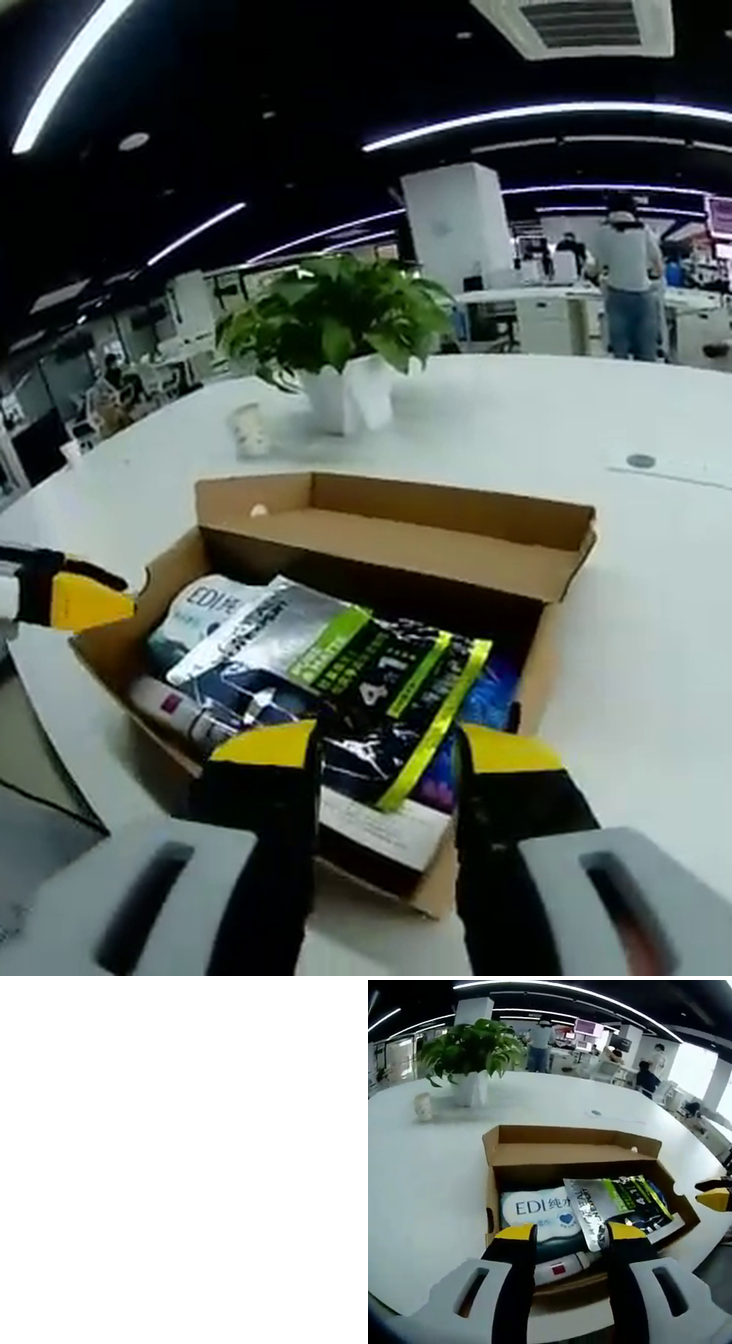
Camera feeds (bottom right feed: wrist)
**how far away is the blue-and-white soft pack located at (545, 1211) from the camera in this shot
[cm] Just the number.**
19.4

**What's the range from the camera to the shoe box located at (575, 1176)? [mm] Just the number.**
239

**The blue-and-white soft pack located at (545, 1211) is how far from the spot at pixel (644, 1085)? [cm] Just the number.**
335.9

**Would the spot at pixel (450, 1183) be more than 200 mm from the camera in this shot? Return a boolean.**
True

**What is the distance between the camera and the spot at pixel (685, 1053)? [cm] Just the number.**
301.6

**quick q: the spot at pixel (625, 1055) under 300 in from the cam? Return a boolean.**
True

